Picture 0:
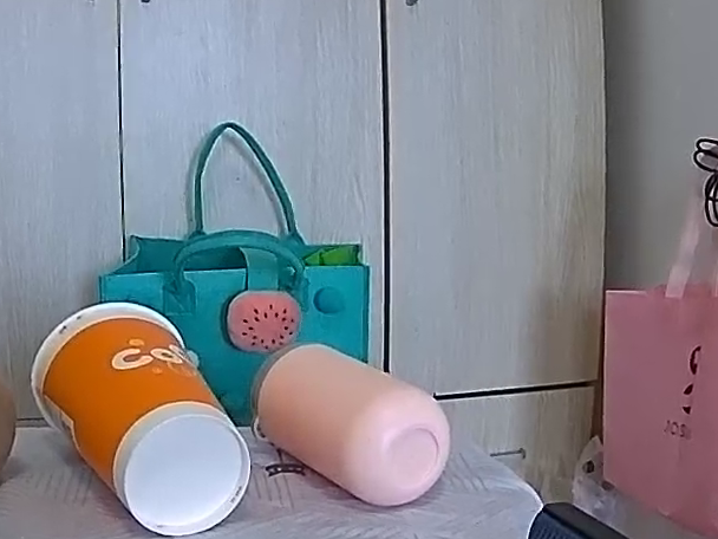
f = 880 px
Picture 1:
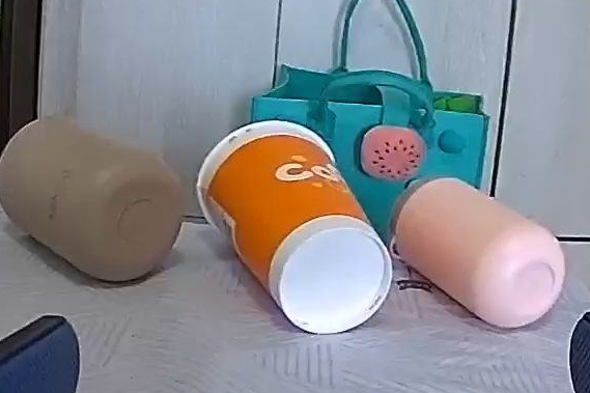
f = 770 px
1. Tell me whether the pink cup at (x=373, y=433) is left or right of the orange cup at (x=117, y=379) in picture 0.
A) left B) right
B
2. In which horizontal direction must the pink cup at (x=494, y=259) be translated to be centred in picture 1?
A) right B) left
B
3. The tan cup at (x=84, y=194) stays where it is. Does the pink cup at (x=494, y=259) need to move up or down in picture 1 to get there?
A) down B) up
B
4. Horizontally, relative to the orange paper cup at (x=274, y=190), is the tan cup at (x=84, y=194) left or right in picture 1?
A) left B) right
A
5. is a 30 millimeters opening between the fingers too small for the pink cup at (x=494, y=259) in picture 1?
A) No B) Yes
B
